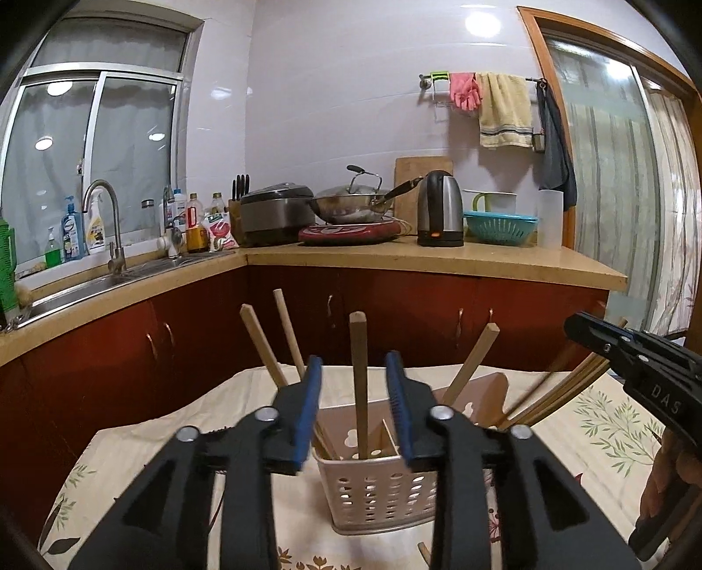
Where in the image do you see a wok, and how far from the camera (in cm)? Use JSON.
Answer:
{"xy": [351, 204], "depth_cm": 86.9}

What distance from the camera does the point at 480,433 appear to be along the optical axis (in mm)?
67

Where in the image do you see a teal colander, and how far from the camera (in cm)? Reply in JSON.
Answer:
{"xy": [500, 226], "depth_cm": 76.3}

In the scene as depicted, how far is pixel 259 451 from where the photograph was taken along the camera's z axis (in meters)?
0.06

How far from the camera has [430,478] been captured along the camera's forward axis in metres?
0.17

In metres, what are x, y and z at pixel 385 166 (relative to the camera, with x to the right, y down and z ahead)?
(0.152, -0.590, 1.128)

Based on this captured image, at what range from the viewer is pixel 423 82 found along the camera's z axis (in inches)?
34.75

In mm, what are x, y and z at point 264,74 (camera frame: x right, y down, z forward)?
(-557, -1401, 1205)

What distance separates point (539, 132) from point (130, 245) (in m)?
1.80

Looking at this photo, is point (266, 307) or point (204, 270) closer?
point (204, 270)

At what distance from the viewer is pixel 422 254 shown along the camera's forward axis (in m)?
0.64

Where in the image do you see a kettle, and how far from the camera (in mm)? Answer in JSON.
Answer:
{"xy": [439, 208], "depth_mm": 705}

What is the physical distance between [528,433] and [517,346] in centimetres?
63.7

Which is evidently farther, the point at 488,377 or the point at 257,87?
the point at 257,87

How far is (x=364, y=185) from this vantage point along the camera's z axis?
2.729 ft

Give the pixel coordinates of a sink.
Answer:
[87, 281]

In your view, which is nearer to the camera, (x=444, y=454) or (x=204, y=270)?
(x=444, y=454)

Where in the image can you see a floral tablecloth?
(614, 421)

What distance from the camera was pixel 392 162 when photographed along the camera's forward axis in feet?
3.63

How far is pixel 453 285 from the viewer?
604 millimetres

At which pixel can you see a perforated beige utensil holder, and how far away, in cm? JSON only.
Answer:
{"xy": [377, 491], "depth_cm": 17.1}

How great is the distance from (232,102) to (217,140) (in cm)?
30.6

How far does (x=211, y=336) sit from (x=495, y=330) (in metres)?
0.81
